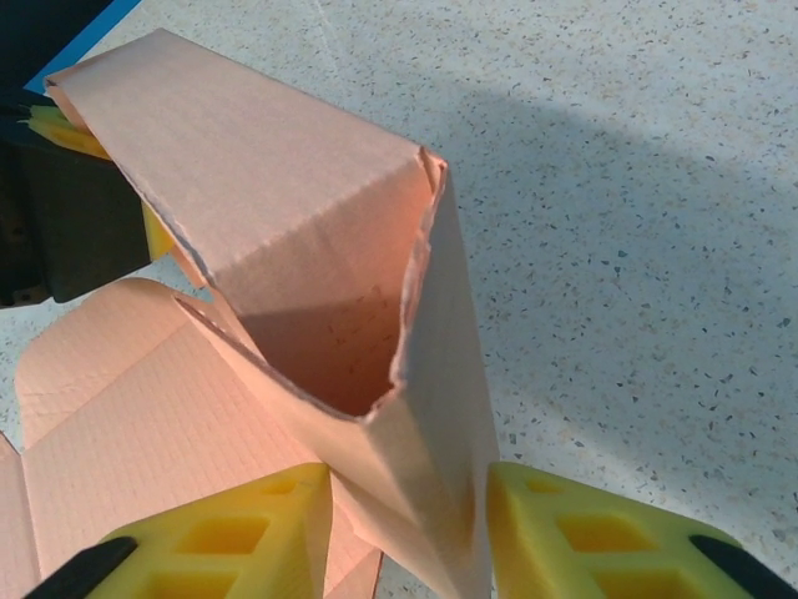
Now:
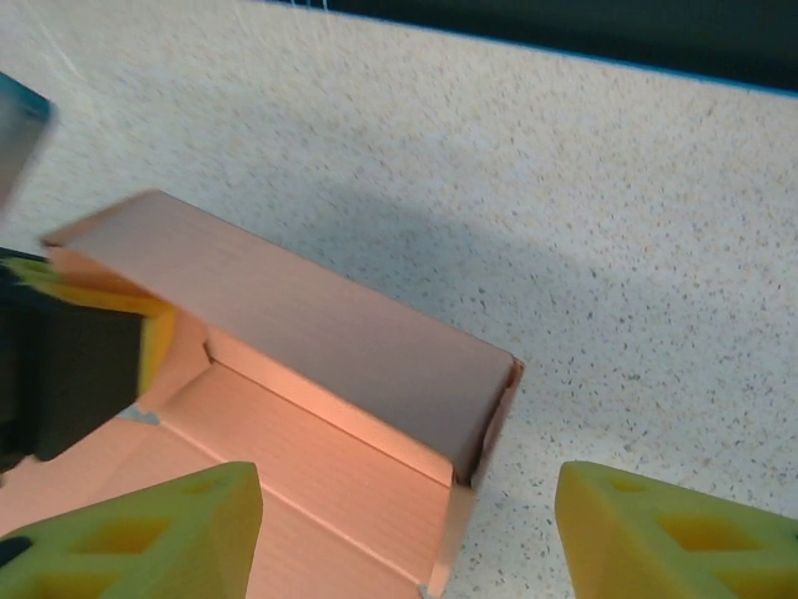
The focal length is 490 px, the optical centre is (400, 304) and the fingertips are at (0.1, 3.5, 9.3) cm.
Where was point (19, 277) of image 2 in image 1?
[27, 117]
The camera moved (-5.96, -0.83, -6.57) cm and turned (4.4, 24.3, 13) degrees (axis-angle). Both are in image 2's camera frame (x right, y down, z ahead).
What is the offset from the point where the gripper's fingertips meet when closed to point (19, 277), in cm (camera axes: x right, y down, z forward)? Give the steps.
In image 1: (27, 117)
Lens distortion: small
Without the rotation = (27, 117) rotated by (-4.4, -24.3, -13) degrees = (-546, 226)
Parallax in x = -546 - 19 = -565 px
Pixels from centre = -546 - 400 = -946 px
Depth = (focal length × move right - pixels from centre × move ahead) / parallax = (490 × (-5.96) - (-946) × (-6.57)) / (-565) = (-2920.4 - 6215.22) / (-565) = -9135.62 / (-565) = 16.2 cm
Right of the camera ≈ -12.8 cm
Down from the camera ≈ -0.9 cm
Offset = (right, down, depth) - fingertips = (-12.8, -0.9, 16.2) - (0.1, 3.5, 9.3) = (-12.9, -4.4, 6.9) cm
Would closing now pinch that exact spot? no
